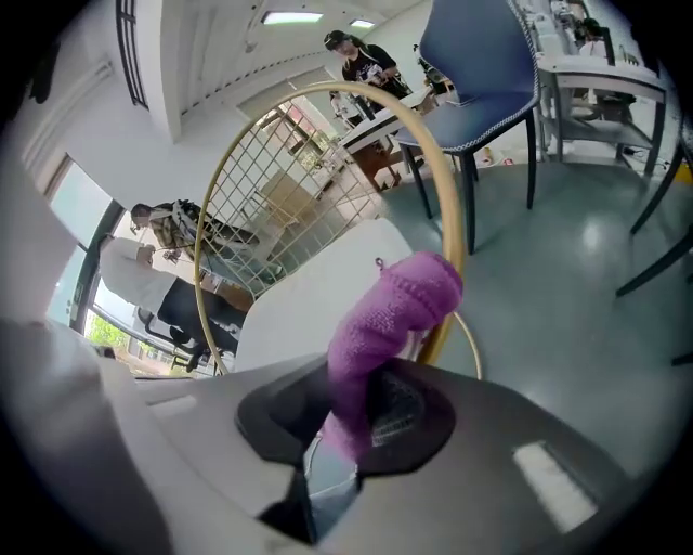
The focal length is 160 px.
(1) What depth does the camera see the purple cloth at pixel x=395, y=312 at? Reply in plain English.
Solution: From the look of it, the purple cloth at pixel x=395, y=312 is 3 inches from the camera.
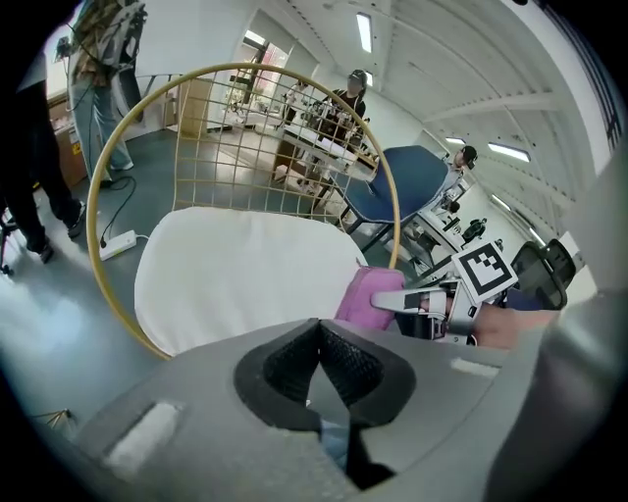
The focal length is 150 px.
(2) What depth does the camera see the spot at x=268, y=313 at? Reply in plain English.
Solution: From the look of it, the spot at x=268, y=313 is 8 inches from the camera.
